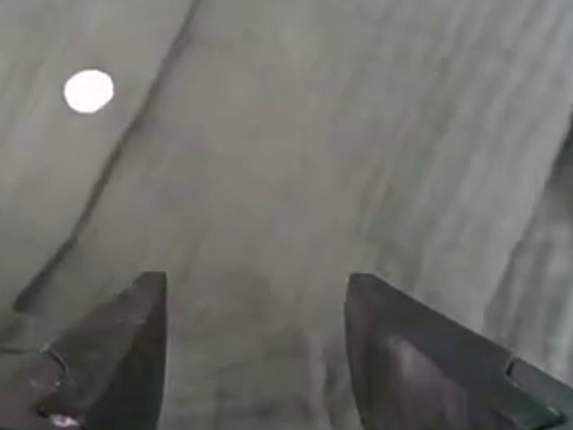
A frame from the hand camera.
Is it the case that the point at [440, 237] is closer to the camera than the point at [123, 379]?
no
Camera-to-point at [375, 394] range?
3.7 in
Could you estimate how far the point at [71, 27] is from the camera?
5.8 in
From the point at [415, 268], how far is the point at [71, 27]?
3.9 in
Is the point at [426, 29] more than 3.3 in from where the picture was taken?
yes
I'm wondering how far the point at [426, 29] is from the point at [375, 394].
3.2 in
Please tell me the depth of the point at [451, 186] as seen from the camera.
5.3 in
